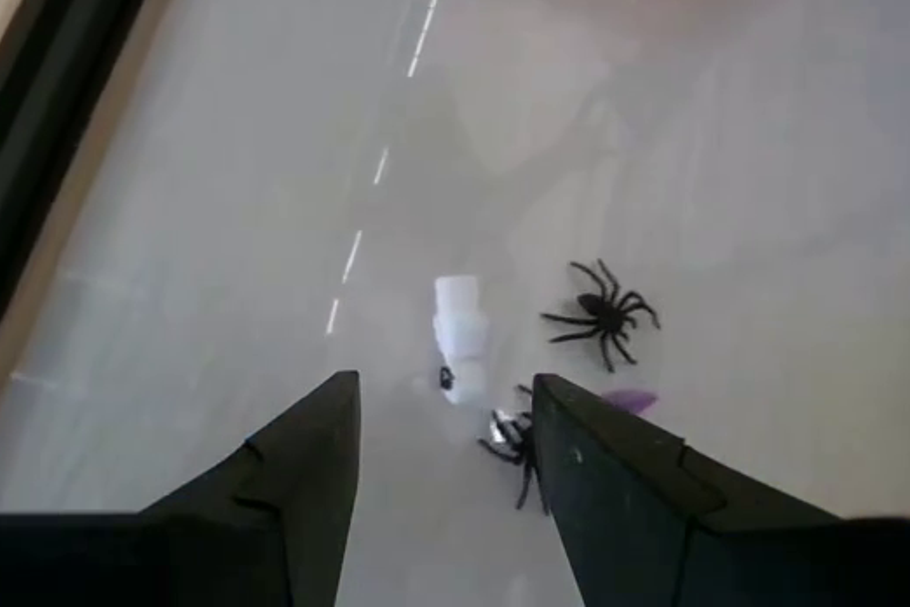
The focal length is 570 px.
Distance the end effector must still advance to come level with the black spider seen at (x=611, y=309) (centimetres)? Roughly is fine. 6
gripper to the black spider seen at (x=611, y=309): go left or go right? right
